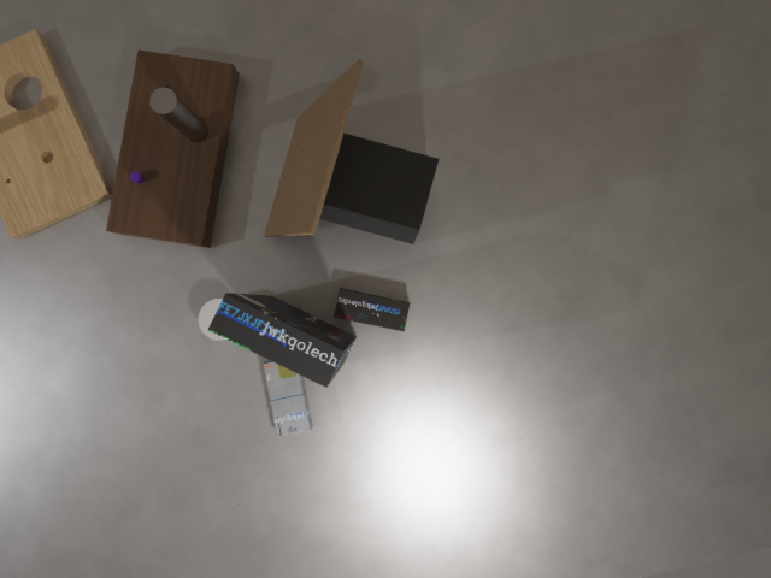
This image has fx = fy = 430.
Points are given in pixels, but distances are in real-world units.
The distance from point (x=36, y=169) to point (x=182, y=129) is 7 inches.
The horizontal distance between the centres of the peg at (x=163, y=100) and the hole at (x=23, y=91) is 7 inches.
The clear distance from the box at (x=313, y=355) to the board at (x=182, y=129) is 3 inches.
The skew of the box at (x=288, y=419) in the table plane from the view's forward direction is 7 degrees.
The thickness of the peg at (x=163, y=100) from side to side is 1 inch.
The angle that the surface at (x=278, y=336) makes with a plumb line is 90 degrees.
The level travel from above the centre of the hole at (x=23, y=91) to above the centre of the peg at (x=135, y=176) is 6 inches.
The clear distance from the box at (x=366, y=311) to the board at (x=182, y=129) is 6 inches.
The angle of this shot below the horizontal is 88 degrees.
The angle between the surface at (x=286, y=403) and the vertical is 90 degrees.
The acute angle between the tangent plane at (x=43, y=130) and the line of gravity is 90 degrees.
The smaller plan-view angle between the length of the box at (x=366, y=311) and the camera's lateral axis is 12 degrees.
